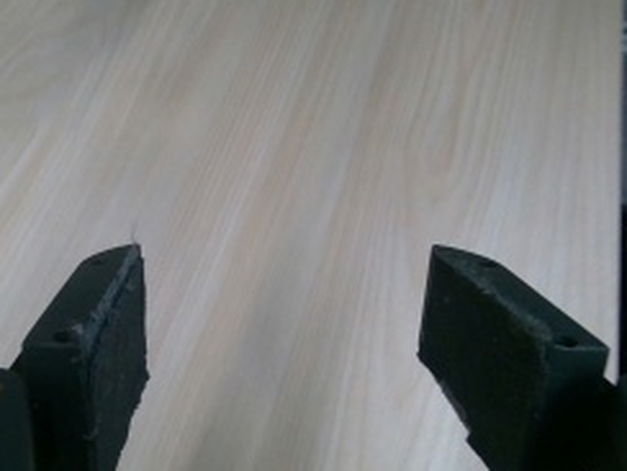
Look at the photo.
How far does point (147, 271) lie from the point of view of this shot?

0.192 metres

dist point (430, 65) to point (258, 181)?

0.101 metres

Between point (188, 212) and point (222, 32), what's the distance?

0.097 metres

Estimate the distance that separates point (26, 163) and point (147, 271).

0.068 metres

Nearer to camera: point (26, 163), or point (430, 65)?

Point (26, 163)

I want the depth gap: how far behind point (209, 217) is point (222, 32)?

0.048 metres

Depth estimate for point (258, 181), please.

0.218 metres

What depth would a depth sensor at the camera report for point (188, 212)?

0.206 metres

